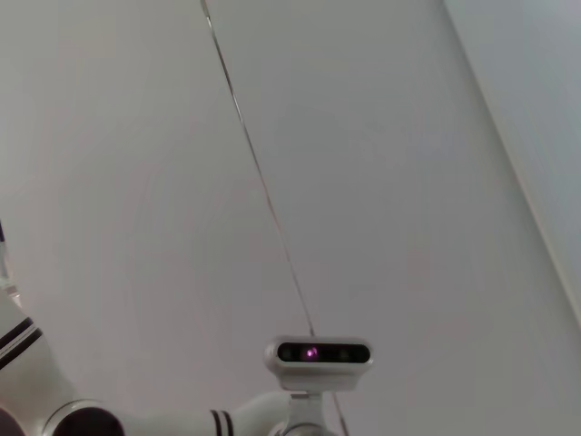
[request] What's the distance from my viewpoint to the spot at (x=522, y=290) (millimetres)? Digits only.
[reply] 815
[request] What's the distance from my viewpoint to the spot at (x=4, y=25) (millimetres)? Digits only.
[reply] 839
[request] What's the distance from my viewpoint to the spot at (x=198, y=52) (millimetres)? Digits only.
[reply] 835
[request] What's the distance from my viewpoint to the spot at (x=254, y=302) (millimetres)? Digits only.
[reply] 838
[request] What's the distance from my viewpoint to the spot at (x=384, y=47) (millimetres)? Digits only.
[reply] 839
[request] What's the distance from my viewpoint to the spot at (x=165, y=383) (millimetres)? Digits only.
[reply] 820
